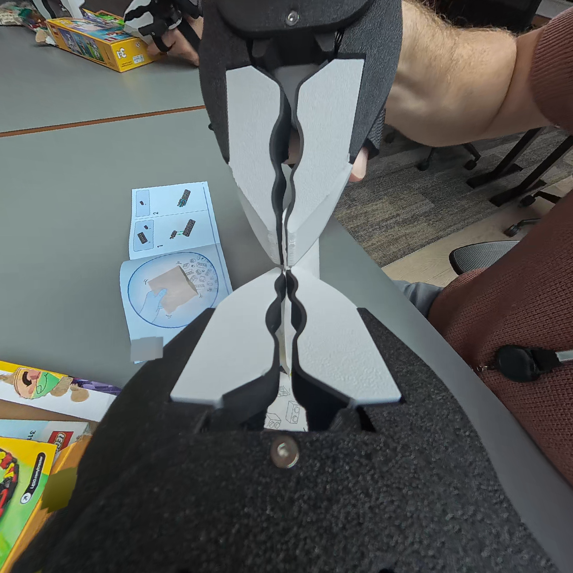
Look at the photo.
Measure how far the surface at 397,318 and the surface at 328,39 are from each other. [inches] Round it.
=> about 10 inches
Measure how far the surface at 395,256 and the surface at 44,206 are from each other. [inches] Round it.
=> about 52 inches
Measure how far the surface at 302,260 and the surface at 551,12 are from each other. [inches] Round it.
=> about 81 inches
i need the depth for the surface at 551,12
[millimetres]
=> about 1153 millimetres
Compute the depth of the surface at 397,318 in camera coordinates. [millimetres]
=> about 271 millimetres
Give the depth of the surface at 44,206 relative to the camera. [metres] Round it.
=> about 0.31 metres
